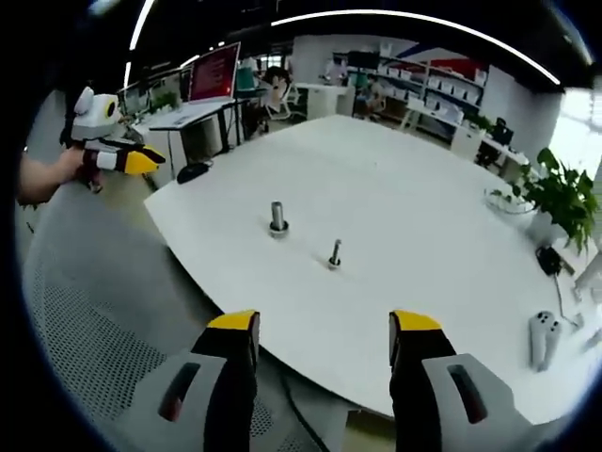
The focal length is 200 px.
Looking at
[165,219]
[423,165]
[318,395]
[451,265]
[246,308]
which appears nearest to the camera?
[318,395]

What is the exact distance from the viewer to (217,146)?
2.003 meters

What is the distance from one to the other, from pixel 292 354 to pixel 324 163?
0.527 m

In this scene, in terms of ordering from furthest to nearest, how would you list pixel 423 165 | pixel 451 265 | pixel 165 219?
pixel 423 165 > pixel 165 219 > pixel 451 265

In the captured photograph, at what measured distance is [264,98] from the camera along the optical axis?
2.174m

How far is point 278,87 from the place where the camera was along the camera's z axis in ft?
6.883

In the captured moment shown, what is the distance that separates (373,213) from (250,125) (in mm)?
2544

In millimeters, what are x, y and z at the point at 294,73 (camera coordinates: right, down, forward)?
(-646, -4533, 4659)

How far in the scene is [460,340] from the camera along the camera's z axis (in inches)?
8.54

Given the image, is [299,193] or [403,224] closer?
[403,224]

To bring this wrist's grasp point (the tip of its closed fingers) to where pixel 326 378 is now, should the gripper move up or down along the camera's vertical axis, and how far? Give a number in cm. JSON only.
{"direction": "down", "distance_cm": 13.6}

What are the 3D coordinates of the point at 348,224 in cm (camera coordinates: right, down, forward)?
(6.5, -0.2, 40.1)

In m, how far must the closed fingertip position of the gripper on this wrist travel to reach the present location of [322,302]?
0.159

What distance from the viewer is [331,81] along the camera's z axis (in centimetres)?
435.7

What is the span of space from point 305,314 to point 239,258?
0.151 meters

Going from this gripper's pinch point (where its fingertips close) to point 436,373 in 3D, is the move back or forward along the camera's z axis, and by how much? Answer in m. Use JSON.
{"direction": "back", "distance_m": 0.084}

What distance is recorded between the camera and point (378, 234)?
38.3 cm

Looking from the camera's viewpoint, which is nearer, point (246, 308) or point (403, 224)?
point (246, 308)

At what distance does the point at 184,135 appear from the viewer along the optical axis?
1656 millimetres

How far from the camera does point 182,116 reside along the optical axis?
550 millimetres

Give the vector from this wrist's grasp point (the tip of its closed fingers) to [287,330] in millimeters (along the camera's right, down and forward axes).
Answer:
(-51, 88, 113)

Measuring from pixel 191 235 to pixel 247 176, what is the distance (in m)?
0.242

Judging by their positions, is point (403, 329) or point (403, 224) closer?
point (403, 329)

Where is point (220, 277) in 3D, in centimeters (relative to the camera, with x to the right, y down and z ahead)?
(-15.8, 8.5, 29.3)

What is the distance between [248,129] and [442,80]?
15.953 feet

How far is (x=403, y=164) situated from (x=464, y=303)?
1.750 feet

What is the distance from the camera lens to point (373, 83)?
3.585 metres
